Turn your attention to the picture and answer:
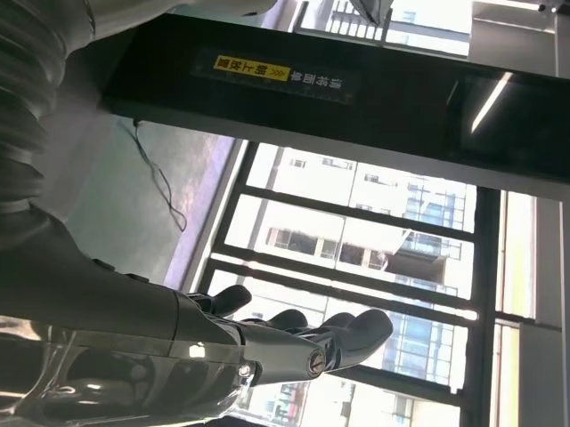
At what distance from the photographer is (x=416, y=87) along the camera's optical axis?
0.46 m

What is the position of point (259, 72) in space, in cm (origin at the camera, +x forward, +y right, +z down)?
(48.2, -3.1, -17.6)

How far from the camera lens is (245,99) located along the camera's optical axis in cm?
46.8

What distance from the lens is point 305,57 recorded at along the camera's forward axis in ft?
1.60

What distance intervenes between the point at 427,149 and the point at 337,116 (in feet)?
0.36

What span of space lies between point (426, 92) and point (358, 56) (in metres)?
0.10

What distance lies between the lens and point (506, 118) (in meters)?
0.43

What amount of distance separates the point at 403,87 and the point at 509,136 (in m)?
0.14

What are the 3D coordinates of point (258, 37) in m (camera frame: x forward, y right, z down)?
(0.504, -0.034, -0.230)

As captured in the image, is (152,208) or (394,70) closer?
(394,70)

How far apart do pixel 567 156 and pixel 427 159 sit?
154mm

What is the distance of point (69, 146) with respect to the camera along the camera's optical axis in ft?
1.46

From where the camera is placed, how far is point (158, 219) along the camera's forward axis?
79.1 centimetres

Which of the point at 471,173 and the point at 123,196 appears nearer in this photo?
the point at 471,173

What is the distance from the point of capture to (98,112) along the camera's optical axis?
480mm

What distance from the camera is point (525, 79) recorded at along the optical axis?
0.45 m

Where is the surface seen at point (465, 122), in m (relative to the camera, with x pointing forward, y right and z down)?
(0.434, 0.209, -0.106)

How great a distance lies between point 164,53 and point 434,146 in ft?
1.17

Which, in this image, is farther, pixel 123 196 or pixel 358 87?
pixel 123 196

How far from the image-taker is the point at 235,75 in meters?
0.48

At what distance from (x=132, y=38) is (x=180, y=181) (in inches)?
14.87
